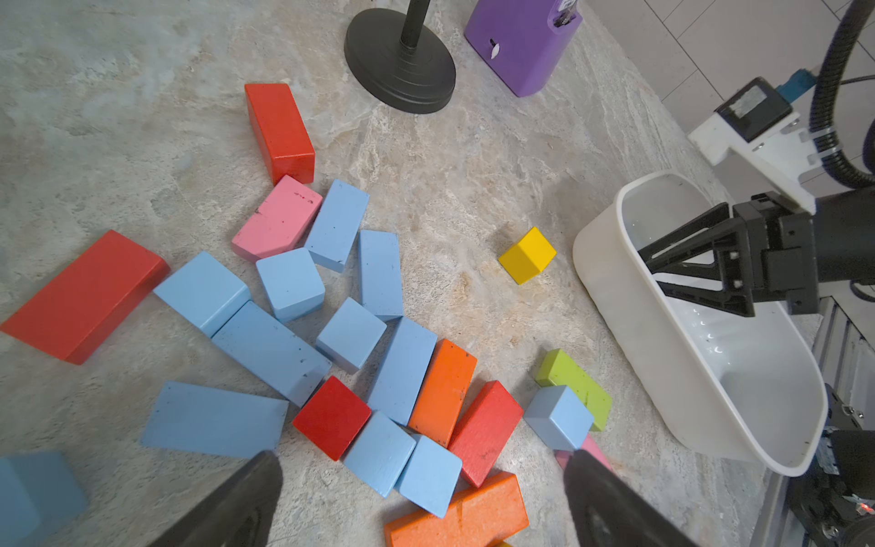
<question>Suppose the picture is rotated 360 degrees. Which side of the gripper would the blue cube at (290,276) then be on, right or left?
1) left
2) right</question>
<answer>1</answer>
<question>Would turning the camera to the right make the blue block at (202,291) drift toward the edge of the frame?
1) no
2) yes</question>
<answer>2</answer>
